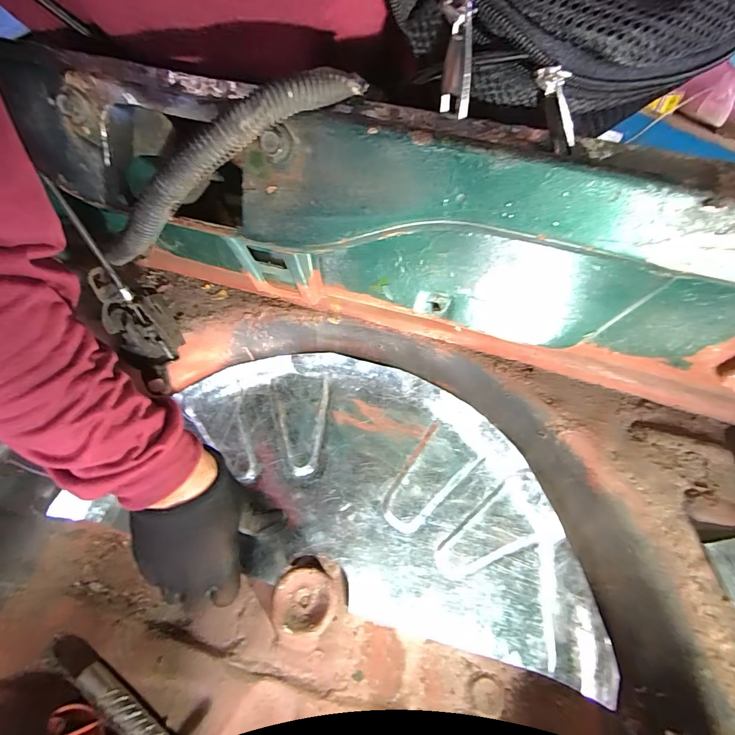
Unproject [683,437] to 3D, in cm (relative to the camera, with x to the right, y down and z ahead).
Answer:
(29.3, 6.5, 35.6)

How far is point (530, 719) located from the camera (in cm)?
35.7

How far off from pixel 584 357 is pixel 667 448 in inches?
4.29

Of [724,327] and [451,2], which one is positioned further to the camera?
[724,327]

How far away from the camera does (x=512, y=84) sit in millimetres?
156

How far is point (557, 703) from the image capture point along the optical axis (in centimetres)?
35.7

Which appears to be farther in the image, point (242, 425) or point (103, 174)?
point (242, 425)

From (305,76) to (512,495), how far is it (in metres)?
0.418

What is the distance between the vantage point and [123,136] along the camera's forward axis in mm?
201

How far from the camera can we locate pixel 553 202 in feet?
0.548

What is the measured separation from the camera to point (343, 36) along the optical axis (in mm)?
183

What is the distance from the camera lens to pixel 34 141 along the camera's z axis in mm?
203

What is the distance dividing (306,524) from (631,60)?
0.416 meters

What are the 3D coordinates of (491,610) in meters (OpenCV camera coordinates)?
(0.125, 0.245, 0.388)

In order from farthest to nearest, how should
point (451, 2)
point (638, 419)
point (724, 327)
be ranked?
point (638, 419) > point (724, 327) > point (451, 2)

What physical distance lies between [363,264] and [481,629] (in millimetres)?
371

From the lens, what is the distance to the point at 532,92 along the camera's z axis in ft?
0.512

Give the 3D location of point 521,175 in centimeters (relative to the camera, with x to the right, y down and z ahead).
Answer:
(6.5, -8.2, 16.4)

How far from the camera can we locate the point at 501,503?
1.403 ft

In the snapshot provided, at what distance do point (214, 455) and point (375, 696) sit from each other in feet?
0.865

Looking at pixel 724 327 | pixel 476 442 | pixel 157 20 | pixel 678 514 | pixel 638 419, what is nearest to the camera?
pixel 157 20

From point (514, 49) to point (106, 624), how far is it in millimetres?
546

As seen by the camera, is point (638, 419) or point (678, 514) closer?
point (678, 514)
